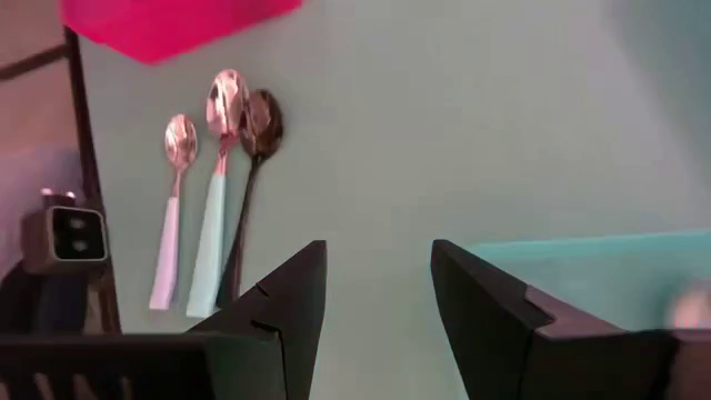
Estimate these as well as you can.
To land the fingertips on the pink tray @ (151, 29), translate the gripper 171 millimetres left, 82 millimetres up and 217 millimetres forward.
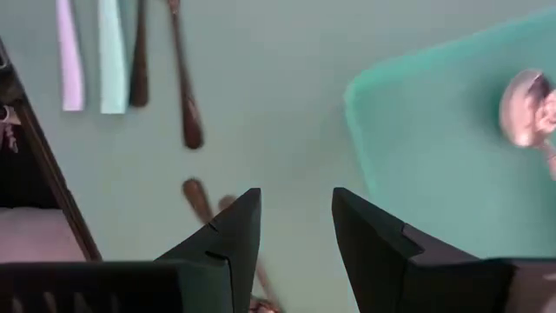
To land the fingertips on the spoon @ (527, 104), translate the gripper 163 millimetres right, 21 millimetres up and 99 millimetres forward.
